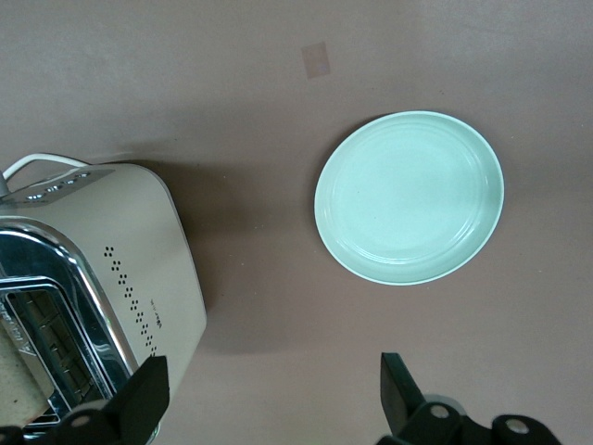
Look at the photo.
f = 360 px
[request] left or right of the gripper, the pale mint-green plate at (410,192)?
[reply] right
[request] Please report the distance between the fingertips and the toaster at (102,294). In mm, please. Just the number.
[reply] 176
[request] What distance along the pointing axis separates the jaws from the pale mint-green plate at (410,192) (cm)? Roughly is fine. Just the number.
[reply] 24
